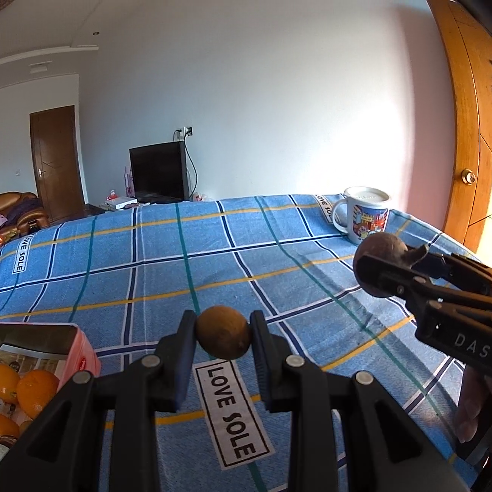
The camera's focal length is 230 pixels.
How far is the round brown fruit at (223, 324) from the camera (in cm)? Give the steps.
True size ≈ 2.6 cm
Edge pixels: (223, 305), (223, 359)
Size in the image = 359 − 305 = 54 px
Distance = focal length × true size ÷ size in the image = 230 × 2.6 ÷ 54 = 11.1 cm
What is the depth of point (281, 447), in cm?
11.4
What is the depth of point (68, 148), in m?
3.10
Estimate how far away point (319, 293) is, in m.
0.26
